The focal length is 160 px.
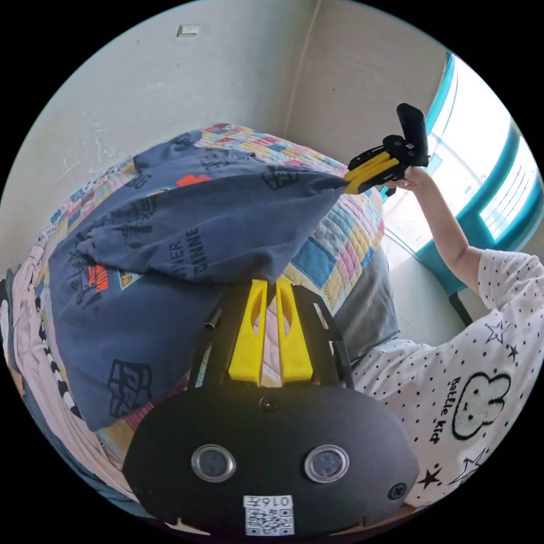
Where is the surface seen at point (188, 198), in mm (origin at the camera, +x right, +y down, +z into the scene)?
(-143, -130, 224)

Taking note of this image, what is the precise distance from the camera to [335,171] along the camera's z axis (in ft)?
1.267

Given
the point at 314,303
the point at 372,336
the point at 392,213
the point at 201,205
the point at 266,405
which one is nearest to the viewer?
the point at 266,405

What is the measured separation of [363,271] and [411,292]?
3.730 feet

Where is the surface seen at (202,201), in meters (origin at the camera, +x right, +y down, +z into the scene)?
(-0.116, -0.120, 0.222)

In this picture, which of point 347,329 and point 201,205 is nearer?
point 201,205

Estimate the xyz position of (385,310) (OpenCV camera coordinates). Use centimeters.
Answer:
(27.1, 8.1, 33.2)

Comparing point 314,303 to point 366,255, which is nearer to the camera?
point 314,303

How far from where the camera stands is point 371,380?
24.1cm

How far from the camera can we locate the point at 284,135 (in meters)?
0.995

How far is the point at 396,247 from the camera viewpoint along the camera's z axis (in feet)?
3.970

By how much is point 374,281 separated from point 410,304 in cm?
104.6

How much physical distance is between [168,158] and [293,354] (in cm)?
56.6

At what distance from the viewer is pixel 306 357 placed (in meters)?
0.067

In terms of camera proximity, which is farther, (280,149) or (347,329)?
(280,149)

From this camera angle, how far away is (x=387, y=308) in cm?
33.3

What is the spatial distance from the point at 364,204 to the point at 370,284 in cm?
19.7

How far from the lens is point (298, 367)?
0.206ft

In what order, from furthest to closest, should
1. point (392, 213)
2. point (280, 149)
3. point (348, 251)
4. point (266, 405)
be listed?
point (392, 213), point (280, 149), point (348, 251), point (266, 405)

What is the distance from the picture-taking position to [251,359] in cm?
6.6

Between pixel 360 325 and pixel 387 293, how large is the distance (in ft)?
0.353

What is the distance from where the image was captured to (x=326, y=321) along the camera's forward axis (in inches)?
3.32

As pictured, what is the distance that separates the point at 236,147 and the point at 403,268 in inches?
58.30
